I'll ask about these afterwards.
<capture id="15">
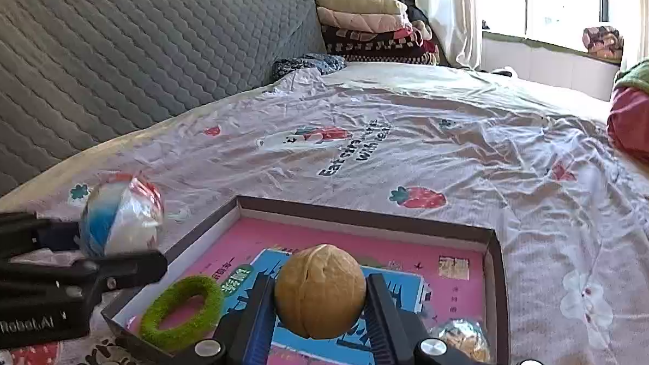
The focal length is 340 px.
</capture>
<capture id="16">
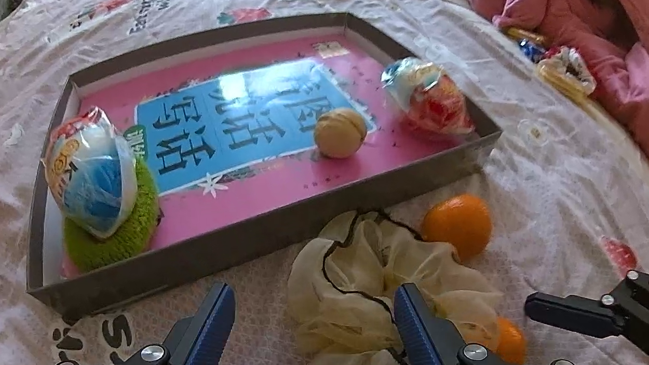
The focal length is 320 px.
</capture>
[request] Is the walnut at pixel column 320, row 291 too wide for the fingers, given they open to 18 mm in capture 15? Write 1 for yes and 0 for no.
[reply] 1
